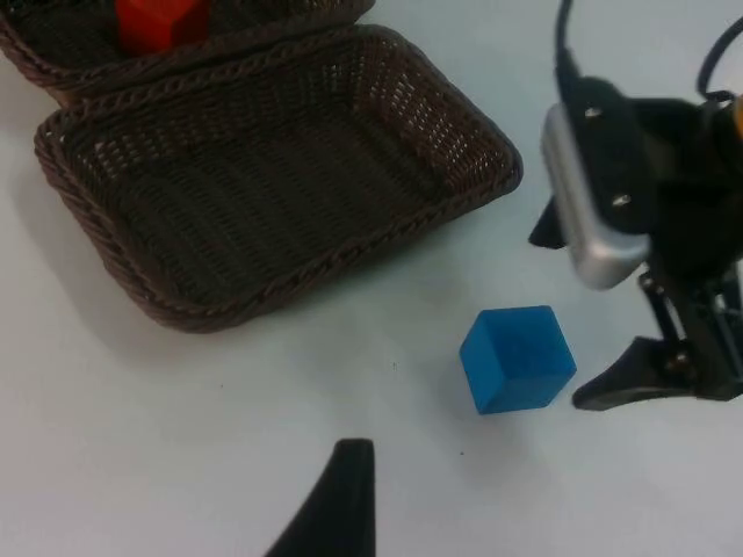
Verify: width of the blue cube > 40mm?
yes
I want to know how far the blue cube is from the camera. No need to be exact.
~428mm
